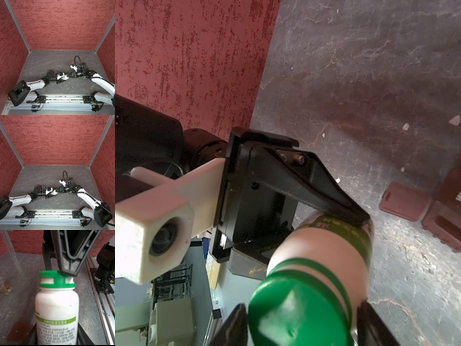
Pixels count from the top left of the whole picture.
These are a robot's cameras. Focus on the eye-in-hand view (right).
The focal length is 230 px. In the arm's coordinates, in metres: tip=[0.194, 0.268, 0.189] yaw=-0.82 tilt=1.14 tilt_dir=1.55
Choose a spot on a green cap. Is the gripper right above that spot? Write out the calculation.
Green cap: at (294, 330)
Going straight down, the gripper lands at: (296, 318)
Gap right in the picture ≈ 0.009 m
Gap up in the picture ≈ 0.000 m
Picture right, in the arm's axes = (cos(yaw), sin(yaw)) = (cos(-0.82), sin(-0.82)) = (0.682, -0.731)
Picture up, in the arm's axes = (-sin(yaw), cos(yaw)) = (0.731, 0.682)
Move = gap right * picture right + gap up * picture up = 0.009 * (0.682, -0.731) + 0.000 * (0.731, 0.682) = (0.006, -0.007) m
Target = tip + move = (0.194, 0.268) + (0.006, -0.007) = (0.200, 0.261) m
Length of the move = sqrt(0.006^2 + (-0.007)^2) = 0.009 m
Lined up (within 0.02 m)? 0.009 < 0.02, so yes
